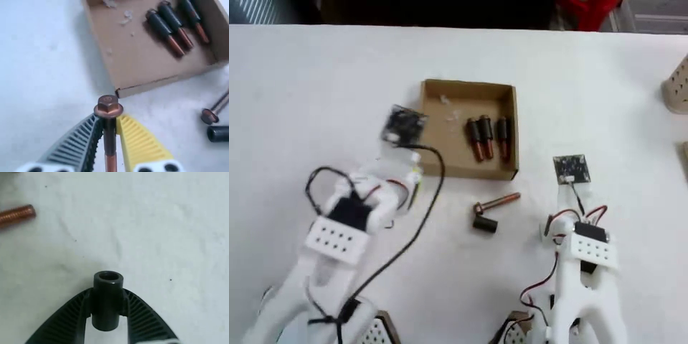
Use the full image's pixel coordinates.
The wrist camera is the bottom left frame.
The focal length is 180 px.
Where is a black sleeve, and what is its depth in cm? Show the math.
Location: (107, 309)
Edges: (105, 331), (109, 271)
Apparent size = sqrt((109 - 105)^2 + (331 - 271)^2) = 60 px
Real size: about 4.3 cm
Depth = focal length * real size / apparent size = 180 * 4.3 / 60 = 12.9 cm
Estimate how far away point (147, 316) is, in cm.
10.2
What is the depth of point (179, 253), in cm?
14.2
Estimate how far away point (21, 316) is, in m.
0.132
